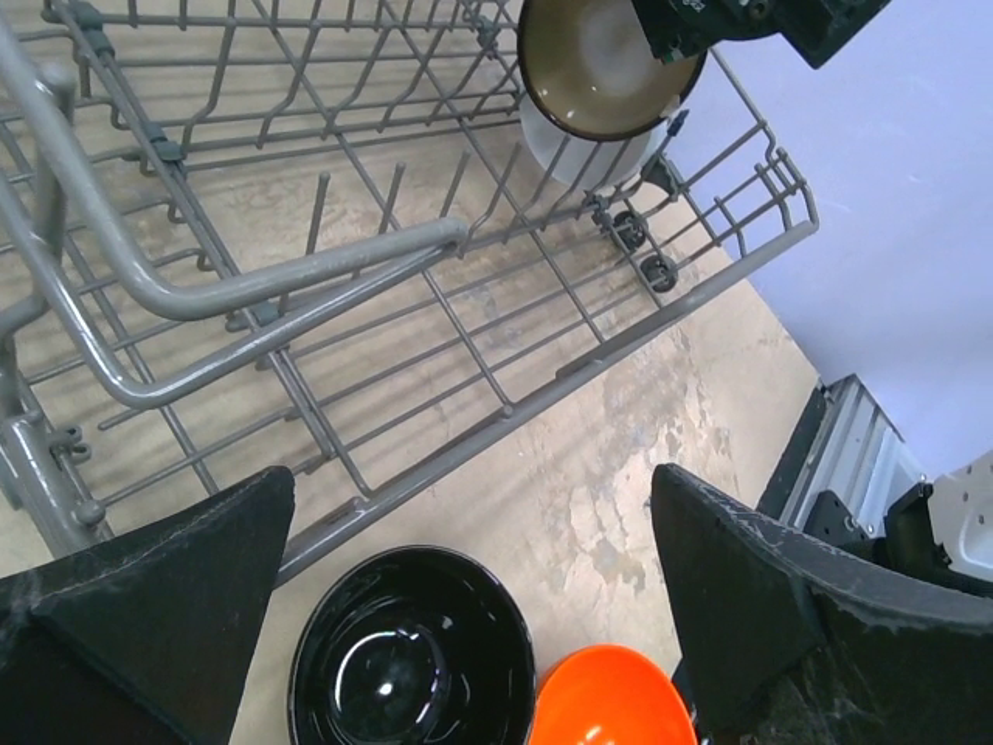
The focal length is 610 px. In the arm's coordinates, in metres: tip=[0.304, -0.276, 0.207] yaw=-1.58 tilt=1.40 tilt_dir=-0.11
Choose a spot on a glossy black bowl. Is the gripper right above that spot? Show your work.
Glossy black bowl: at (415, 652)
Where the gripper would land: (282, 605)
Gap right in the picture ≈ 0.063 m
Gap up in the picture ≈ -0.018 m
Picture right, in the arm's axes = (cos(yaw), sin(yaw)) = (cos(-1.58), sin(-1.58)) = (-0.009, -1.000)
Picture up, in the arm's axes = (-sin(yaw), cos(yaw)) = (1.000, -0.009)
Move = gap right × picture right + gap up × picture up = 0.063 × (-0.009, -1.000) + (-0.018) × (1.000, -0.009) = (-0.019, -0.063) m
Target = tip + move = (0.304, -0.276) + (-0.019, -0.063) = (0.285, -0.339) m
Length of the move = √((-0.019)² + (-0.063)²) = 0.066 m
Lined up (within 0.02 m)? 0.066 ≥ 0.02, so no
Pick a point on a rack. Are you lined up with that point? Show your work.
Rack: at (242, 97)
Where the gripper would land: (282, 605)
Gap right in the picture ≈ -0.087 m
Gap up in the picture ≈ 0.303 m
Picture right, in the arm's axes = (cos(yaw), sin(yaw)) = (cos(-1.58), sin(-1.58)) = (-0.009, -1.000)
Picture up, in the arm's axes = (-sin(yaw), cos(yaw)) = (1.000, -0.009)
Move = gap right × picture right + gap up × picture up = -0.087 × (-0.009, -1.000) + 0.303 × (1.000, -0.009) = (0.304, 0.084) m
Target = tip + move = (0.304, -0.276) + (0.304, 0.084) = (0.608, -0.192) m
Length of the move = √(0.304² + 0.084²) = 0.315 m
Lined up (within 0.02 m)? 0.315 ≥ 0.02, so no
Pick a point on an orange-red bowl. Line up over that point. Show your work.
Orange-red bowl: at (605, 697)
Where the gripper would land: (282, 605)
Gap right in the picture ≈ 0.169 m
Gap up in the picture ≈ -0.037 m
Picture right, in the arm's axes = (cos(yaw), sin(yaw)) = (cos(-1.58), sin(-1.58)) = (-0.009, -1.000)
Picture up, in the arm's axes = (-sin(yaw), cos(yaw)) = (1.000, -0.009)
Move = gap right × picture right + gap up × picture up = 0.169 × (-0.009, -1.000) + (-0.037) × (1.000, -0.009) = (-0.039, -0.169) m
Target = tip + move = (0.304, -0.276) + (-0.039, -0.169) = (0.265, -0.445) m
Length of the move = √((-0.039)² + (-0.169)²) = 0.173 m
Lined up before moving (within 0.02 m)? 0.173 ≥ 0.02, so no
